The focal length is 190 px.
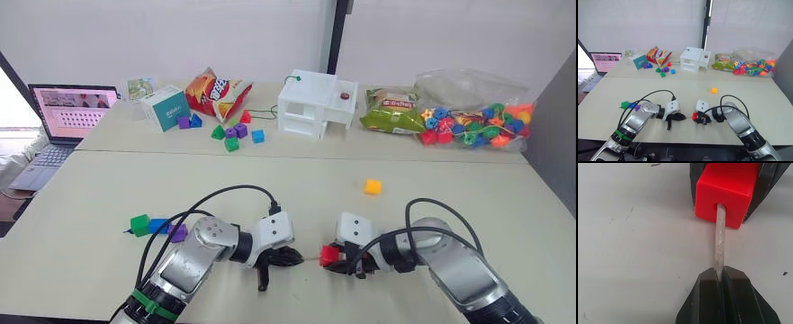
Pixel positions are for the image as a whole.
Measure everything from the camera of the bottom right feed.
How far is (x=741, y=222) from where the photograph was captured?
0.361ft

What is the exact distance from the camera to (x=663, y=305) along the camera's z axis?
93 mm

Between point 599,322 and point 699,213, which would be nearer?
point 599,322

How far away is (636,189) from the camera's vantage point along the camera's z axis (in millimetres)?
140

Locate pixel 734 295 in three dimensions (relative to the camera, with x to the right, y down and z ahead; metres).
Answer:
(0.017, 0.019, 0.066)

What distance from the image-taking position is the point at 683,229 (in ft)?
0.386

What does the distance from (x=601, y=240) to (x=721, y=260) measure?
0.072 metres

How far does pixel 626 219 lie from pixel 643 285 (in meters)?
0.047

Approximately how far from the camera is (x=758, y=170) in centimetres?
10.3

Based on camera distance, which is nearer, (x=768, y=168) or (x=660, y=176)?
(x=768, y=168)

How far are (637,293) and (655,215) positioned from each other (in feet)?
0.169

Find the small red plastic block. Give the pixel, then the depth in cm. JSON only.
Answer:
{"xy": [727, 188], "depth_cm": 9.6}

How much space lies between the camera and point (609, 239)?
0.385 feet

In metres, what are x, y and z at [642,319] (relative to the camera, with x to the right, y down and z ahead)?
(-0.021, 0.036, 0.091)

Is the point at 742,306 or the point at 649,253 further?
the point at 649,253

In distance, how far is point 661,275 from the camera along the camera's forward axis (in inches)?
4.03

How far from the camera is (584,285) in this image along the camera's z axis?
10.2cm

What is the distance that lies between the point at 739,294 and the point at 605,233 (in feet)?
0.295
